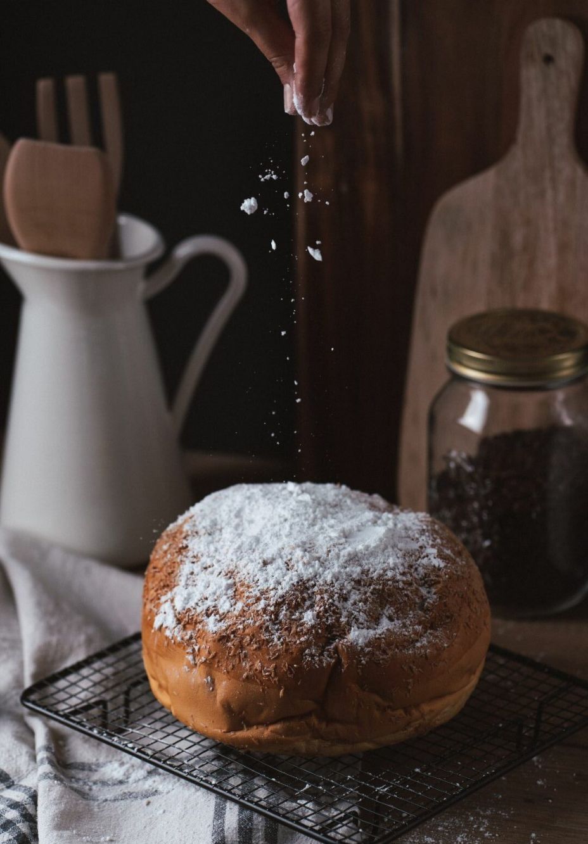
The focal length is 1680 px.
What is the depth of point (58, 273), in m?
1.16
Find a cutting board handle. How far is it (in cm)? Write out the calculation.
Position in the image: (549, 87)
Opposite edges: (542, 157), (554, 18)
Apparent size = sqrt((554 - 542)**2 + (157 - 18)**2) = 140 px
Actual size ~ 10.2 cm
Depth = focal length * actual size / apparent size = 1680 * 10.2 / 140 = 122.4 cm
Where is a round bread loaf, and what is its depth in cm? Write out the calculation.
Position in the image: (312, 620)
Opposite edges: (144, 610), (489, 632)
Apparent size = sqrt((489 - 144)**2 + (632 - 610)**2) = 346 px
Actual size ~ 19.9 cm
Depth = focal length * actual size / apparent size = 1680 * 19.9 / 346 = 96.6 cm
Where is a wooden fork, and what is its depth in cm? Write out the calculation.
Position in the image: (83, 116)
Opposite edges: (38, 79), (121, 147)
Apparent size = sqrt((121 - 38)**2 + (147 - 79)**2) = 107 px
Actual size ~ 7.7 cm
Depth = focal length * actual size / apparent size = 1680 * 7.7 / 107 = 120.9 cm
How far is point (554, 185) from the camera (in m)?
1.24
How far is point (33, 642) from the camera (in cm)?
111.0
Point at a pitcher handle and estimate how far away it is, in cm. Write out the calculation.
Position in the image: (215, 317)
Opposite edges: (177, 434), (210, 235)
Apparent size = sqrt((210 - 177)**2 + (434 - 235)**2) = 202 px
Actual size ~ 15.1 cm
Depth = focal length * actual size / apparent size = 1680 * 15.1 / 202 = 125.6 cm
